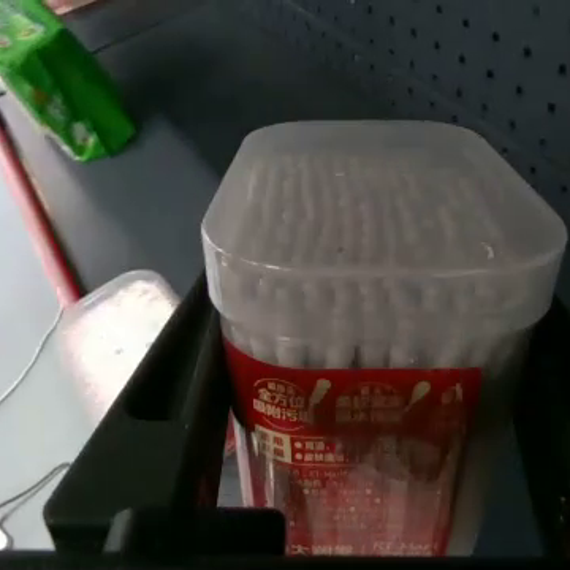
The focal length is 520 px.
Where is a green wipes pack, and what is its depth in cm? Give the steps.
Pixel: (40, 60)
Endpoints: (16, 95), (76, 40)
Size in pixels = √((76 − 16)² + (95 − 40)²) = 81 px
Real size ≈ 6.5 cm
Distance = focal length × real size / size in pixels = 520 × 6.5 / 81 = 41.7 cm
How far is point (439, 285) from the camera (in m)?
0.081
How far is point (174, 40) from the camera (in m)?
0.602
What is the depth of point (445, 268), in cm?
8.1
